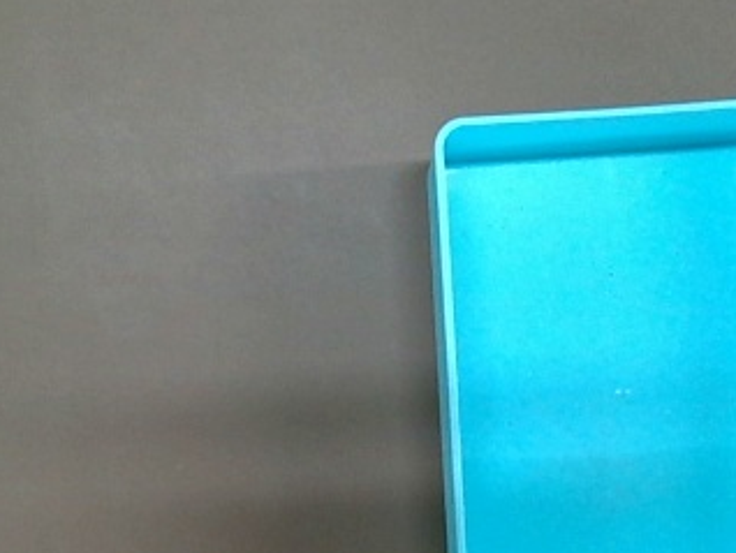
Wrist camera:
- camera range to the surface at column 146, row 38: 21in.
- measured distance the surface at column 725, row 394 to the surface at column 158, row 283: 14in.
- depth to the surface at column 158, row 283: 21in.
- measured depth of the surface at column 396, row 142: 21in.
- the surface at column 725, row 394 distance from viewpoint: 22in.
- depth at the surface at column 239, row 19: 21in.
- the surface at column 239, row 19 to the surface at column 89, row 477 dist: 12in.
